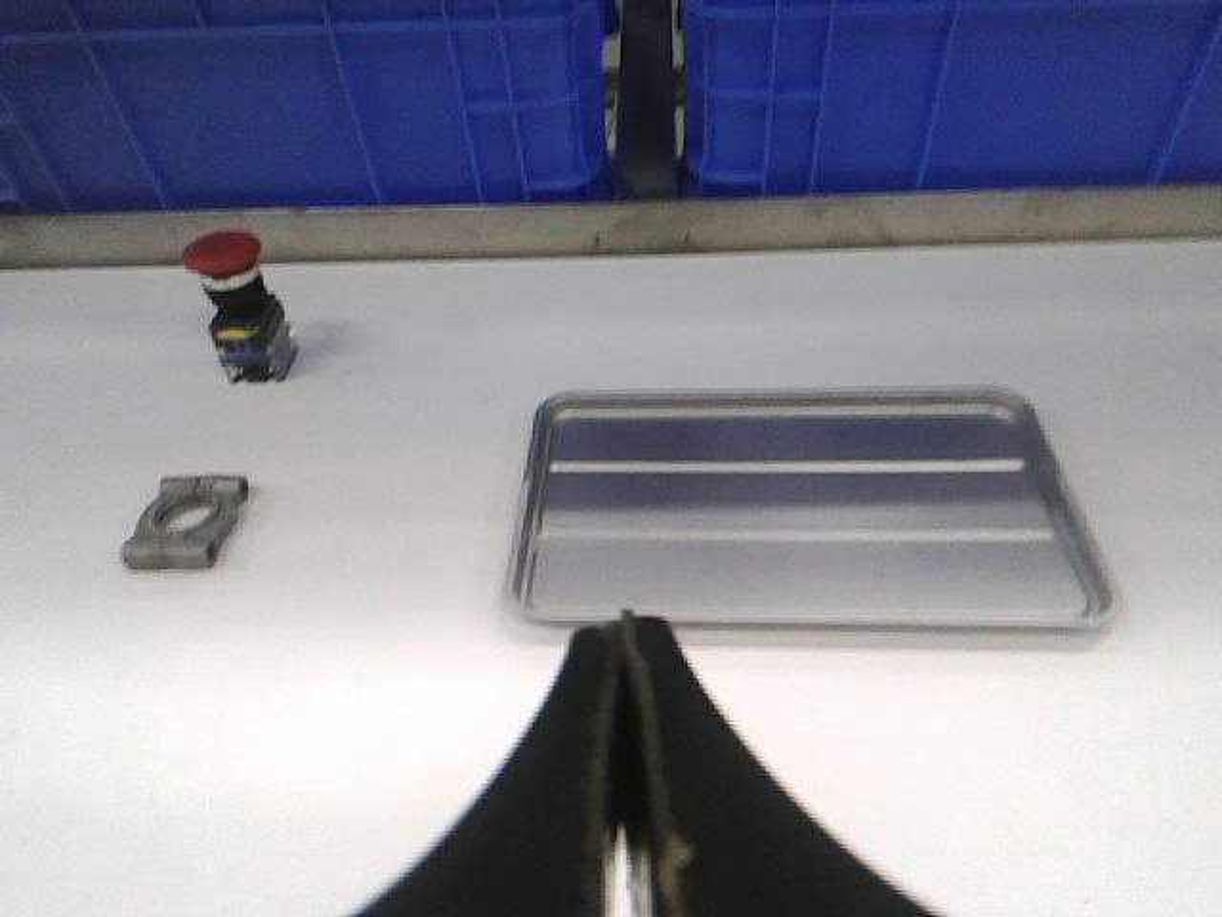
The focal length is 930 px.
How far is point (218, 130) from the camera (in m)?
0.55
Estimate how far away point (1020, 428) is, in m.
0.43
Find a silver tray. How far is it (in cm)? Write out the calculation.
Location: (860, 507)
Endpoints: (522, 503), (1074, 509)
Apparent size = sqrt((1074 - 522)^2 + (509 - 503)^2) = 552 px
Real size: about 23.0 cm
Distance from the camera = focal length * real size / apparent size = 930 * 23.0 / 552 = 38.8 cm
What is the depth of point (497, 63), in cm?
50.7
